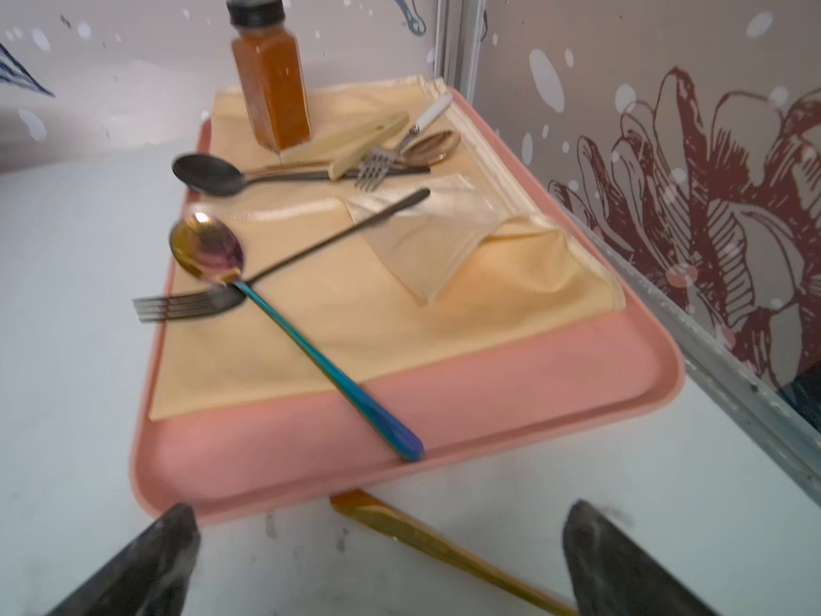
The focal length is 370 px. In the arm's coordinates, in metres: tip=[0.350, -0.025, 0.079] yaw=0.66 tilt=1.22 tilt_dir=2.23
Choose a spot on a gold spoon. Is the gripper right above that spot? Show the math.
Gold spoon: pixel (445, 549)
Where the gripper would land: (377, 580)
Offset right in the picture: about 0.027 m
Offset up in the picture: about 0.009 m
Picture right, in the arm's axes = (cos(yaw), sin(yaw)) = (cos(0.66), sin(0.66)) = (0.790, 0.613)
Picture up, in the arm's axes = (-sin(yaw), cos(yaw)) = (-0.613, 0.790)
Move = offset right * picture right + offset up * picture up = 0.027 * (0.790, 0.613) + 0.009 * (-0.613, 0.790) = (0.016, 0.024) m
New position = tip + move = (0.350, -0.025) + (0.016, 0.024) = (0.366, -0.001) m
Distance to move = sqrt(0.016^2 + 0.024^2) = 0.029 m
Lined up (within 0.02 m)? 0.029 >= 0.02, so no
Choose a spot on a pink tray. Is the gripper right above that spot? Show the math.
Pink tray: pixel (475, 411)
Where the gripper would land: (377, 580)
Offset right in the picture: about 0.049 m
Offset up in the picture: about 0.066 m
Picture right, in the arm's axes = (cos(yaw), sin(yaw)) = (cos(0.66), sin(0.66)) = (0.790, 0.613)
Picture up, in the arm's axes = (-sin(yaw), cos(yaw)) = (-0.613, 0.790)
Move = offset right * picture right + offset up * picture up = 0.049 * (0.790, 0.613) + 0.066 * (-0.613, 0.790) = (-0.002, 0.082) m
New position = tip + move = (0.350, -0.025) + (-0.002, 0.082) = (0.348, 0.057) m
Distance to move = sqrt((-0.002)^2 + 0.082^2) = 0.082 m
Lined up (within 0.02 m)? 0.082 >= 0.02, so no
